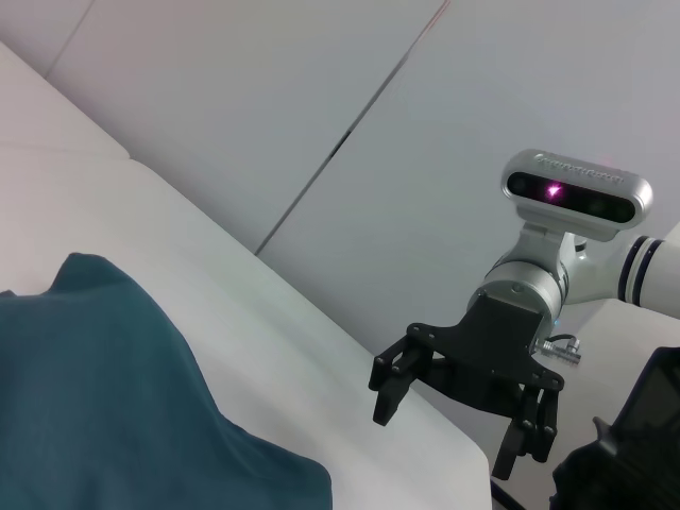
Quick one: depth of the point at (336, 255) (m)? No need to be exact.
about 0.87 meters
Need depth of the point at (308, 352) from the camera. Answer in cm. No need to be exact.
about 69 centimeters
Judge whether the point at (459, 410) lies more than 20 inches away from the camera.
yes
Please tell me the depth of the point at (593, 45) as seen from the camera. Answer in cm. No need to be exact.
about 78 centimeters
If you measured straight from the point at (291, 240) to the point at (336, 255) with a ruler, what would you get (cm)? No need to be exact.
about 6 centimeters
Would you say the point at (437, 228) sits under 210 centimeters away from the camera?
yes
